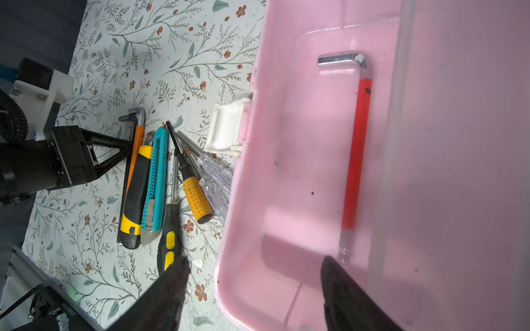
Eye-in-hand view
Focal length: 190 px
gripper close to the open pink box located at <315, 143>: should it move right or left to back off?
left
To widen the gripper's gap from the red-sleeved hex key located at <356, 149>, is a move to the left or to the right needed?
left
